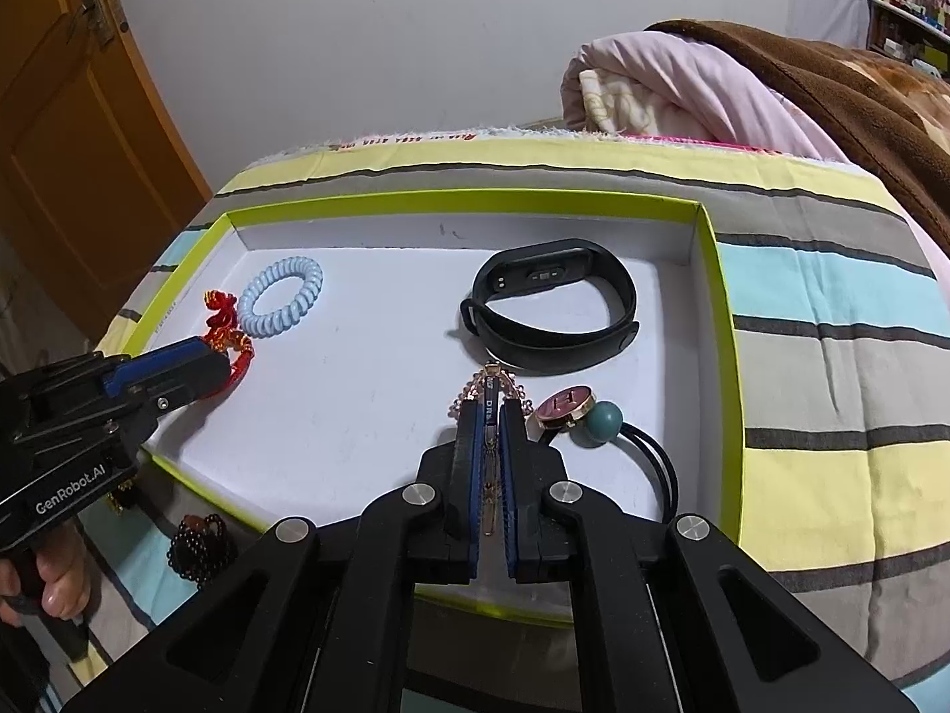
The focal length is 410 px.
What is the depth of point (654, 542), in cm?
6.2
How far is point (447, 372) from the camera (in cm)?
15.5
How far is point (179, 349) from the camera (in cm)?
14.4
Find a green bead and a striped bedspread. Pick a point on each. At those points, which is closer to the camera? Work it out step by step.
Green bead: at (602, 423), depth ≈ 12.0 cm
Striped bedspread: at (801, 268), depth ≈ 15.3 cm
Depths: 12.0 < 15.3
Closer to the camera: green bead
